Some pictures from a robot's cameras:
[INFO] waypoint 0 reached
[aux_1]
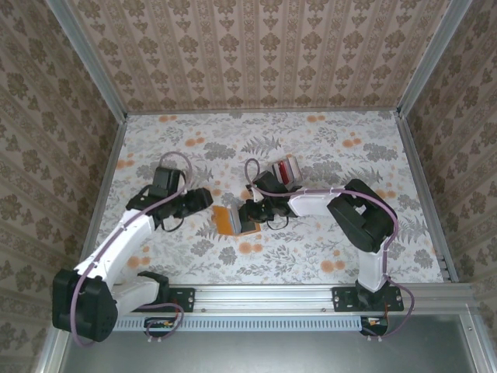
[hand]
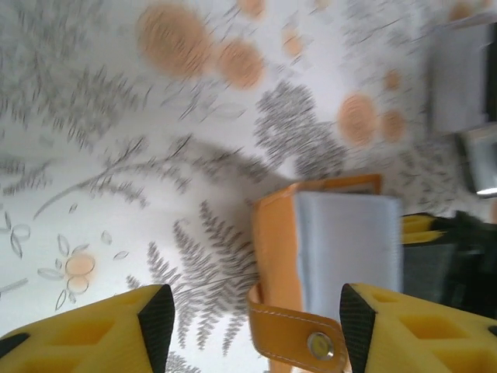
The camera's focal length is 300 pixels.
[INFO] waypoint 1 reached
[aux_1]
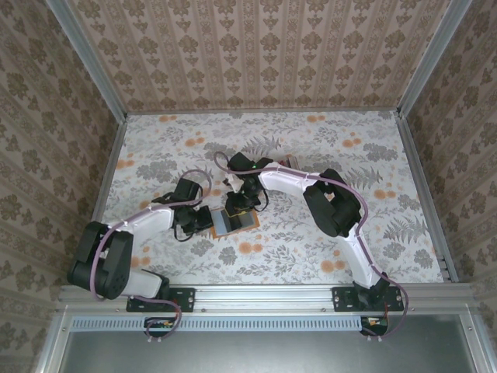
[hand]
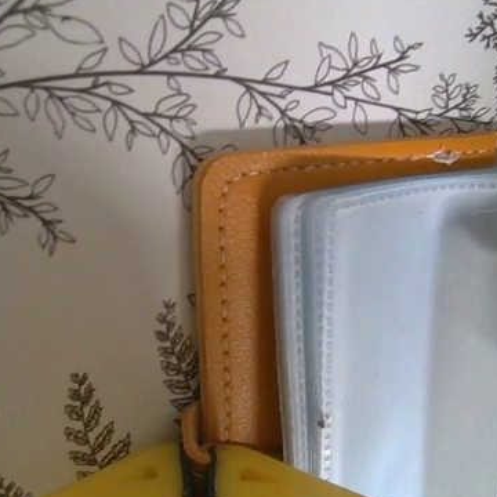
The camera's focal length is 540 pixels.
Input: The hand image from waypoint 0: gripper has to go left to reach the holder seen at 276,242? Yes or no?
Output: No
